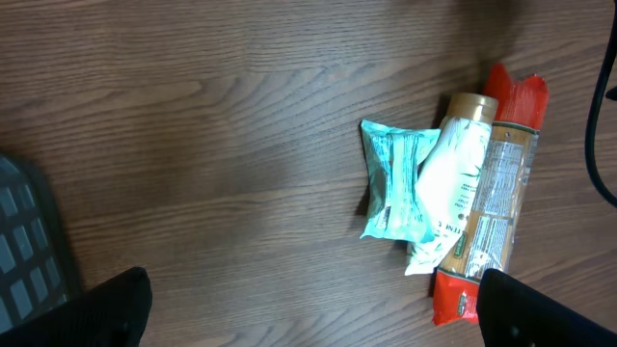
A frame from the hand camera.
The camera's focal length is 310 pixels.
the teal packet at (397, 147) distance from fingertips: 25.4 centimetres.
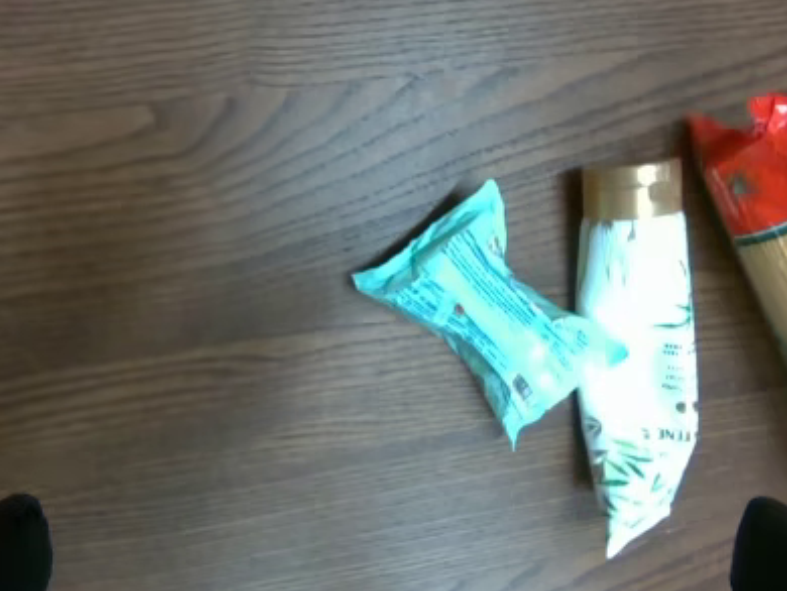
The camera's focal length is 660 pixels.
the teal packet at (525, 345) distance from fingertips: 24.5 centimetres.
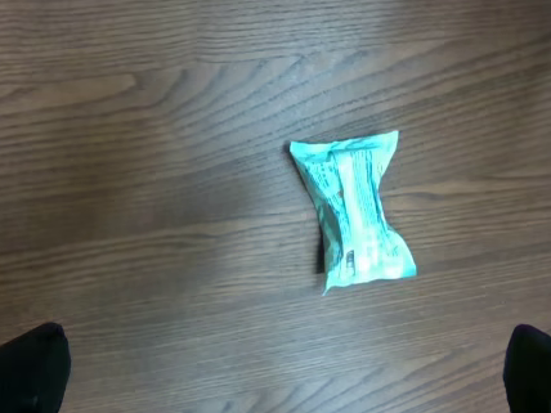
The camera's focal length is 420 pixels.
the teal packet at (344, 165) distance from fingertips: 25.4 centimetres.
